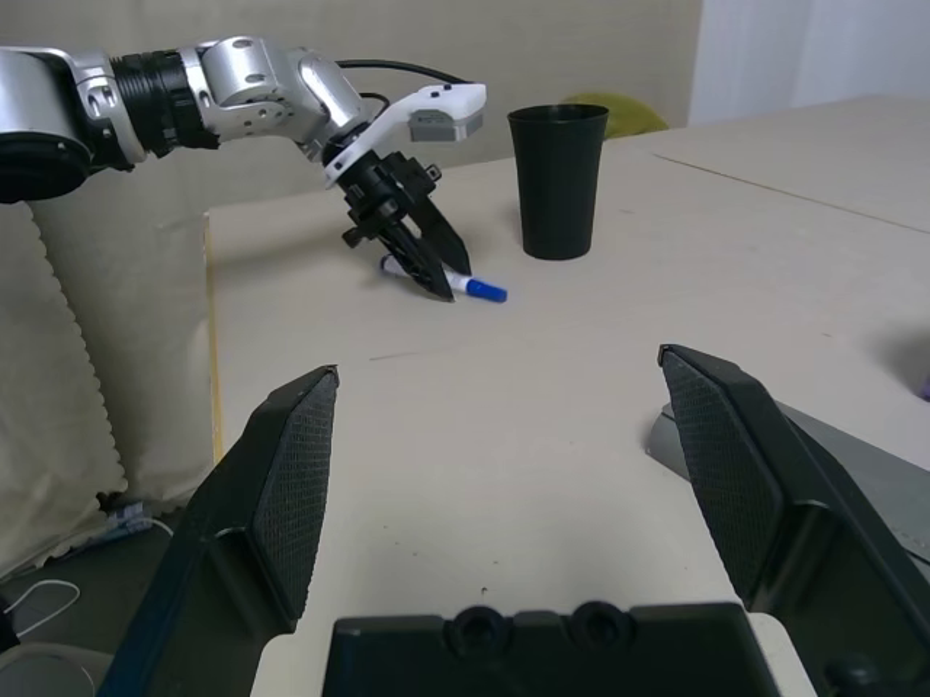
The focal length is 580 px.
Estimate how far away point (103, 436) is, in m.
1.09
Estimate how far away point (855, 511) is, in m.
0.08
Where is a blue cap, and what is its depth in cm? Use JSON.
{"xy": [475, 289], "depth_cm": 46.6}
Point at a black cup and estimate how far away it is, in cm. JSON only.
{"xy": [560, 137], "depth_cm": 46.0}
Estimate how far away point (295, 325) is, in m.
0.45
